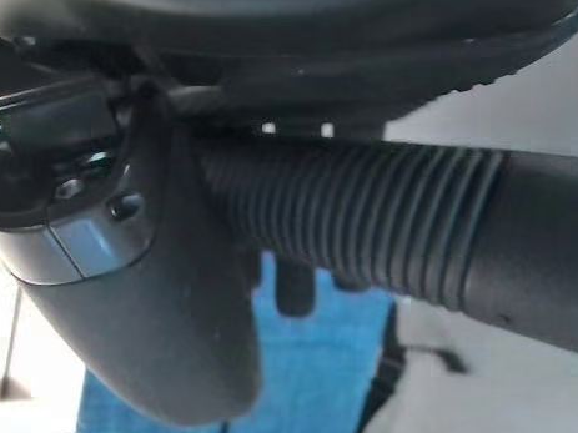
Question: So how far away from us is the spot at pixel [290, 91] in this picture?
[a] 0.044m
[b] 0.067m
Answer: [b] 0.067m

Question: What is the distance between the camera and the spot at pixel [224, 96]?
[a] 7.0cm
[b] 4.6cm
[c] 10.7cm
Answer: [a] 7.0cm

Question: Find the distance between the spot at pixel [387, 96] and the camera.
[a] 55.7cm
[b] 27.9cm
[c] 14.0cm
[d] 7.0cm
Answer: [d] 7.0cm

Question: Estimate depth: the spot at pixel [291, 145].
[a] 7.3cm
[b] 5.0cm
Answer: [a] 7.3cm

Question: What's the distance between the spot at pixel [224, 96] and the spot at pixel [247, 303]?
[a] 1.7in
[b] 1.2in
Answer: [a] 1.7in

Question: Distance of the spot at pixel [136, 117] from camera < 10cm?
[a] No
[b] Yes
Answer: [b] Yes

